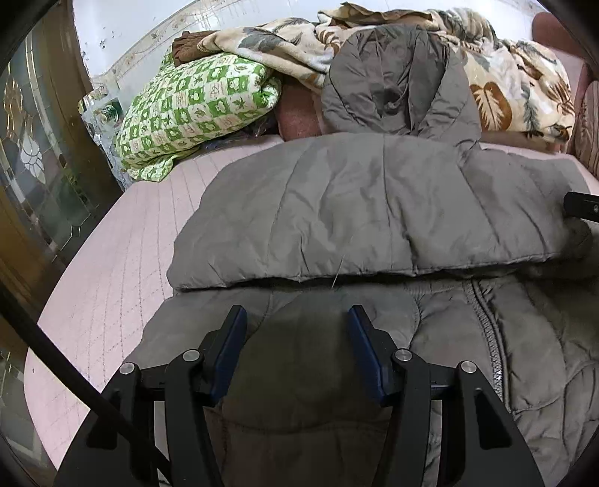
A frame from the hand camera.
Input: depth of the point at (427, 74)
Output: 27.3 cm.
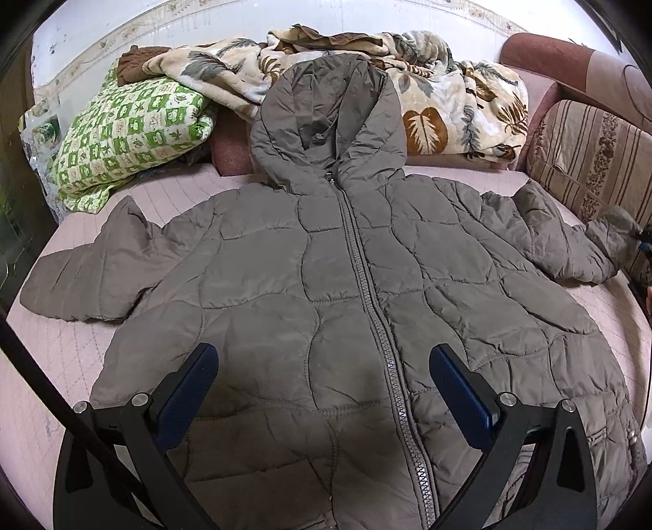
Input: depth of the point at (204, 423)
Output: 13.3 cm.
